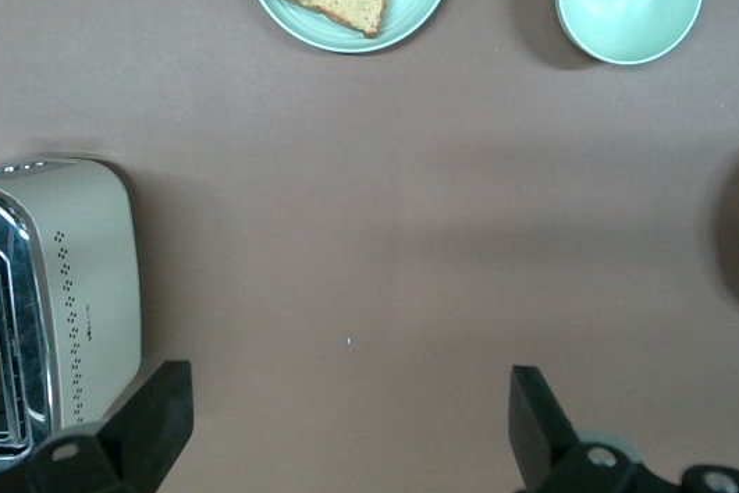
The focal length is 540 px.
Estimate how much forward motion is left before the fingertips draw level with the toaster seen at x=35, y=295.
22.5 cm
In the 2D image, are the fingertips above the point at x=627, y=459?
yes
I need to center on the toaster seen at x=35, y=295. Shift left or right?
left
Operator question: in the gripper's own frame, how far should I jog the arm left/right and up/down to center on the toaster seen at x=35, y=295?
left 24.7 cm / down 3.4 cm
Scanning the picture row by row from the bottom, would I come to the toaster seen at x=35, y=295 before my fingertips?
no
